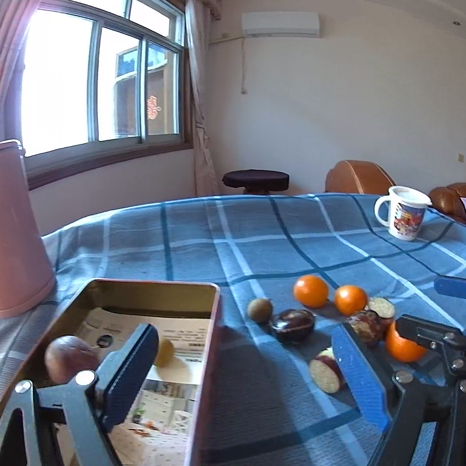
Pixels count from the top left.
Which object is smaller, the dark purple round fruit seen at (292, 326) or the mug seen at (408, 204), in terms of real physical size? dark purple round fruit
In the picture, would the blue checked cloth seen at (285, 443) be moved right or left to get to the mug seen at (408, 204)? right
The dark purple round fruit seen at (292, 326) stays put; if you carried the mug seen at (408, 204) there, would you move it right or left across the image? left
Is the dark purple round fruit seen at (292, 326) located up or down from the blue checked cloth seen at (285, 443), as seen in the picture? up
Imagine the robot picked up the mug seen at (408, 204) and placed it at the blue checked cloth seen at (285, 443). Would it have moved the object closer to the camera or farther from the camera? closer
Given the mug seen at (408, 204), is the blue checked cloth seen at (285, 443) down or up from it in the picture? down
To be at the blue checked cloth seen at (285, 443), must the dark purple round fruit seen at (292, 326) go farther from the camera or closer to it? closer
